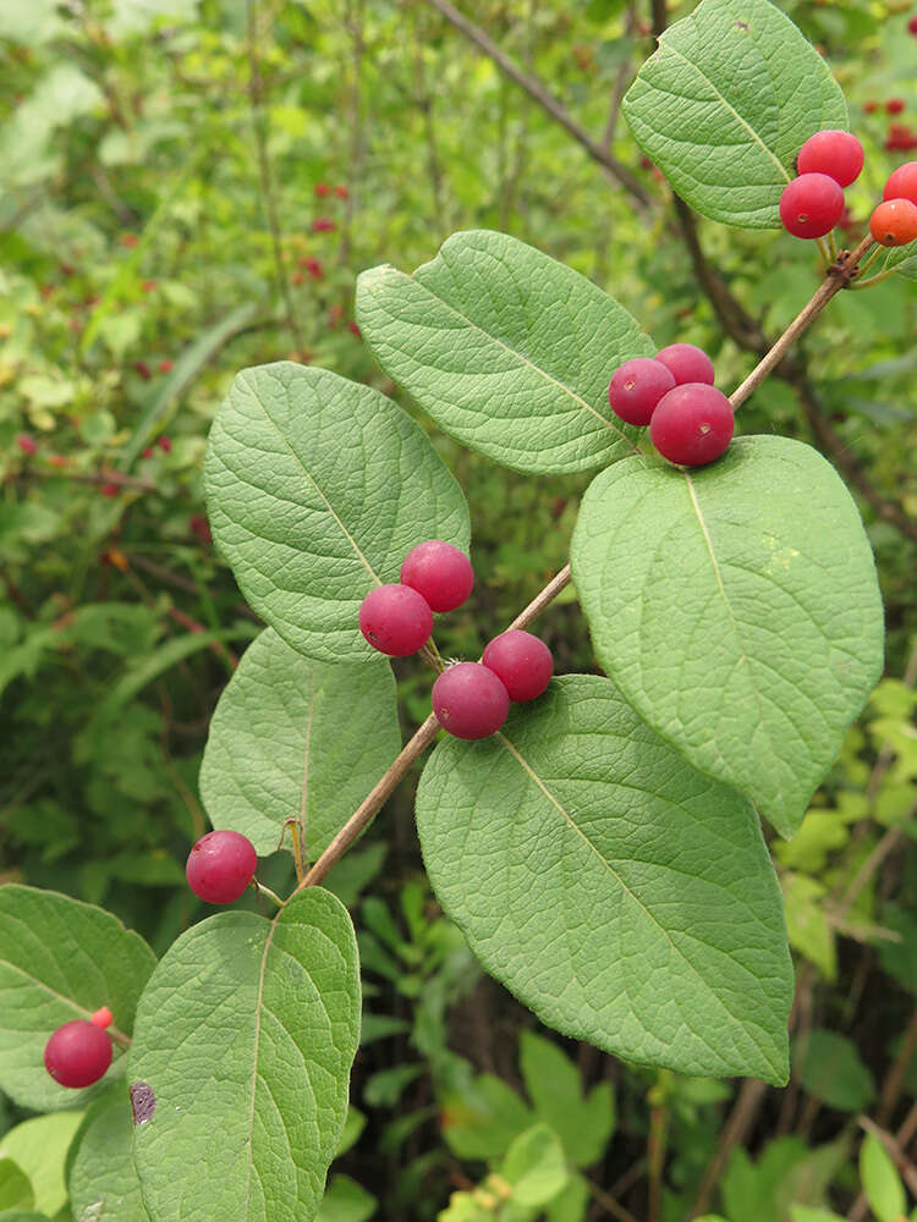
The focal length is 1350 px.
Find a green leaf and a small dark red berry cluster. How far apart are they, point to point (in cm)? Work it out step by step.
Green leaf: pixel (611, 885), depth ≈ 12.2 cm
Small dark red berry cluster: pixel (460, 681), depth ≈ 12.7 cm
Difference across the image ≈ 2.3 cm
Depth difference = 12.7 - 12.2 = 0.5 cm
Total distance = sqrt(difference across the image^2 + depth difference^2) = sqrt(2.3^2 + 0.5^2) = 2.4 cm
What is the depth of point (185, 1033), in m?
0.13
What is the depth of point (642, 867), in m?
0.12
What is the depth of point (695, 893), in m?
0.12
